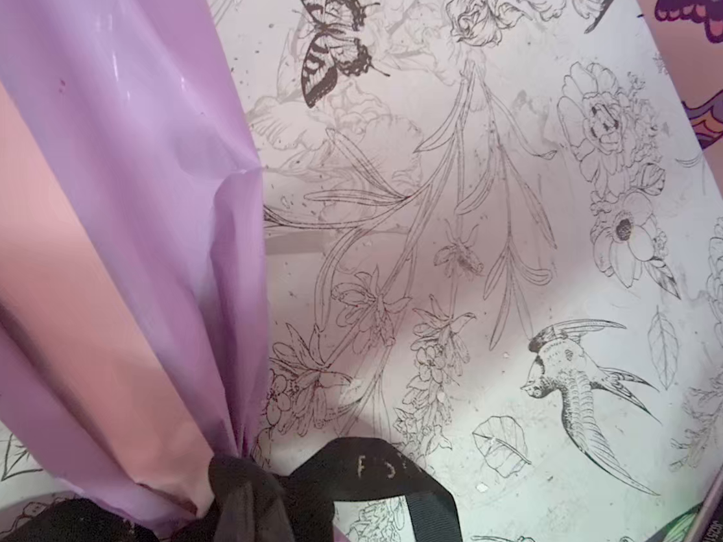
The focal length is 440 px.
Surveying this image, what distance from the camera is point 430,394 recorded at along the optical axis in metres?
0.267

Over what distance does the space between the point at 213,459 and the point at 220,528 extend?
2.38 inches

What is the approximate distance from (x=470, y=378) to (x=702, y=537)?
0.247 m

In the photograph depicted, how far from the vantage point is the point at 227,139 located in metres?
0.151

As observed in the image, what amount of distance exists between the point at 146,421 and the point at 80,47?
0.336 ft

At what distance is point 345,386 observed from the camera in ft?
0.765

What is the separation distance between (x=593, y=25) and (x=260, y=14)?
32.4 cm

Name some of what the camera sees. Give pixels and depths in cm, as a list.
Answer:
- black ribbon [369,467]: 20.5 cm

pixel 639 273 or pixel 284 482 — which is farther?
pixel 639 273

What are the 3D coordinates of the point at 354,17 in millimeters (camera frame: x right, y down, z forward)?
(-7, -146, 275)

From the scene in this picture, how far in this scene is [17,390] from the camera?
0.348 ft

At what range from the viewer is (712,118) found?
552 mm

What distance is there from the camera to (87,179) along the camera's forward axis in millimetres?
98

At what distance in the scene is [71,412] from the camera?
0.375 ft

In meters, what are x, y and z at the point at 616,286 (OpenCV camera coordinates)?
(0.185, 0.011, 0.393)

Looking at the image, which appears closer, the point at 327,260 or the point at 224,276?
the point at 224,276

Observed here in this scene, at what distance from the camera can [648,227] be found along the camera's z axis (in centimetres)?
43.3

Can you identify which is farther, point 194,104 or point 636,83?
point 636,83
